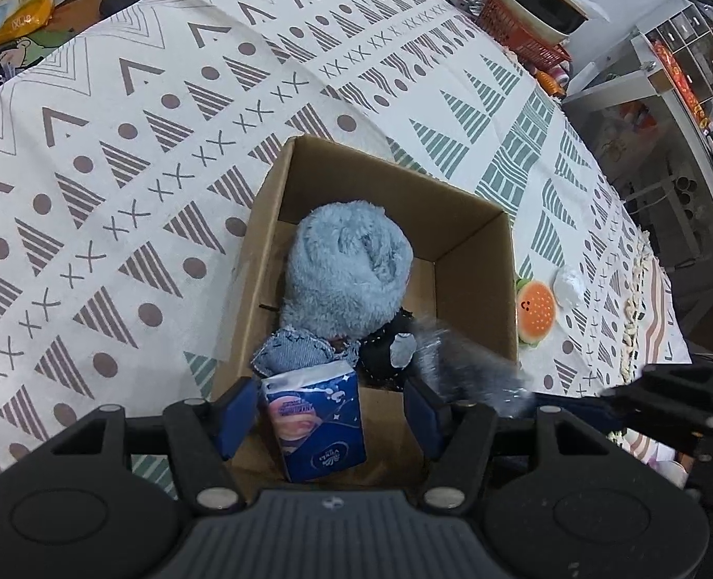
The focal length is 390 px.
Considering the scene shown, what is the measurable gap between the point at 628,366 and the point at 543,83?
1.735ft

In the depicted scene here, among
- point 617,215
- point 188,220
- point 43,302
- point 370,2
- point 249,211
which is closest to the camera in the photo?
point 43,302

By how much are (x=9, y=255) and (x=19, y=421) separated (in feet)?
0.39

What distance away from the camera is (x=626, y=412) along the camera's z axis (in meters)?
0.14

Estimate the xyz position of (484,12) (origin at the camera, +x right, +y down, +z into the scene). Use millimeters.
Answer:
(248, -514, 556)

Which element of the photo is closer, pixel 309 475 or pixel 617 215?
pixel 309 475

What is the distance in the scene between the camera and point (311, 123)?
12.79 inches

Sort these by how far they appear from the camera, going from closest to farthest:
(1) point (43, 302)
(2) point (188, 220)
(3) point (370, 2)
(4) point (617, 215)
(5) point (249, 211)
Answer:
(1) point (43, 302) < (2) point (188, 220) < (5) point (249, 211) < (3) point (370, 2) < (4) point (617, 215)

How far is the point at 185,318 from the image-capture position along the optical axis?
0.808 feet

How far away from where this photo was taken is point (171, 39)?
0.28 metres

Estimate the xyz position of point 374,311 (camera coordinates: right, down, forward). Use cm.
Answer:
(1.0, 1.3, 22.7)

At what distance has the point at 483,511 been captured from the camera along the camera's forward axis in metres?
0.06

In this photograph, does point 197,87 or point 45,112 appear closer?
point 45,112

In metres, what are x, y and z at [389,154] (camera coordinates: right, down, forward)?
(0.031, -0.124, 0.341)

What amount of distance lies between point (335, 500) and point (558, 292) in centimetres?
41.4

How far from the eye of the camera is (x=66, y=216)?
0.22 m

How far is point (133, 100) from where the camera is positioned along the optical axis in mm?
260

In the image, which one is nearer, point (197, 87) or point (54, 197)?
point (54, 197)

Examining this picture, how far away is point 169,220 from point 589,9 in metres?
0.88

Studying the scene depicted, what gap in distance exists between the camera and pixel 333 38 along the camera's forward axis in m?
0.38

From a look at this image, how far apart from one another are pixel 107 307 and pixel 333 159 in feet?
0.59

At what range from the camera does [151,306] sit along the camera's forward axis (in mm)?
238

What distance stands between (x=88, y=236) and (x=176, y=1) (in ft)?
0.93
